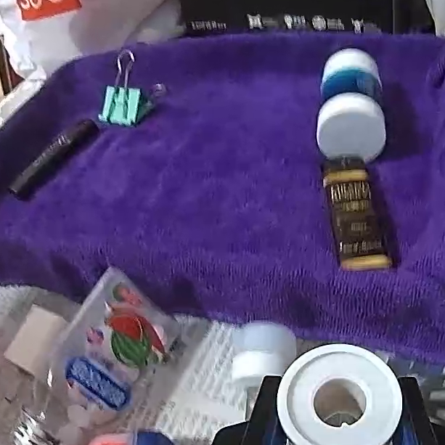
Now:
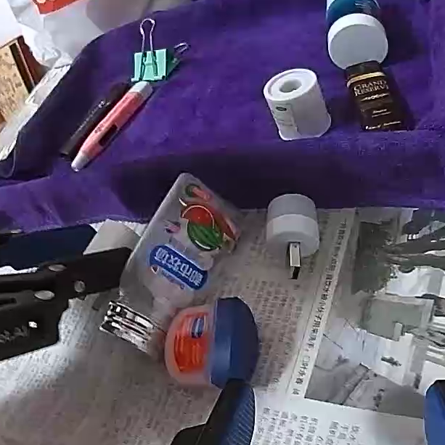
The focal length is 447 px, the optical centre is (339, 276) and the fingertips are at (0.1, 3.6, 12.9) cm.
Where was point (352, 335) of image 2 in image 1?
out of view
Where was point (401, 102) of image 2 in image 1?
[385, 214]
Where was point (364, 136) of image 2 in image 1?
[343, 272]
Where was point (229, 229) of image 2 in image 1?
[159, 342]
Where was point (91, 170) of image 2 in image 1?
[34, 222]
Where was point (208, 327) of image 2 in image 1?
out of view
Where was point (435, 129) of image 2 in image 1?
[434, 278]
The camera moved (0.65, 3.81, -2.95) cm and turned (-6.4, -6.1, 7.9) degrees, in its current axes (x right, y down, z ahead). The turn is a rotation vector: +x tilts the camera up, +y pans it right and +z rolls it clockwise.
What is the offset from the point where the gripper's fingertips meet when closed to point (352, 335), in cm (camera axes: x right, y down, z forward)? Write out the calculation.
In image 1: out of view, so can't triangulate
Depth ~ 17.6 cm
Right of the camera = (x - centre x) * depth / focal length = (352 - 339) * 17.6 / 447 = 0.5 cm
Down from the camera = (y - centre y) * depth / focal length = (335 - 276) * 17.6 / 447 = 2.3 cm
Offset = (right, down, depth) - fingertips = (0.5, 2.3, 17.6) - (0.1, 3.6, 12.9) = (0.4, -1.3, 4.7) cm
Would the fingertips close on that exact spot? no
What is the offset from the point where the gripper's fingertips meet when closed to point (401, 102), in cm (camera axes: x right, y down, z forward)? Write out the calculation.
In image 1: (385, 214)
Lens distortion: too large to triangulate
Depth ~ 22.6 cm
Right of the camera ~ 3.3 cm
Down from the camera ~ -9.4 cm
Offset = (right, down, depth) - fingertips = (3.3, -9.4, 22.6) - (0.1, 3.6, 12.9) = (3.2, -13.0, 9.7) cm
Would the fingertips close on that exact spot? no
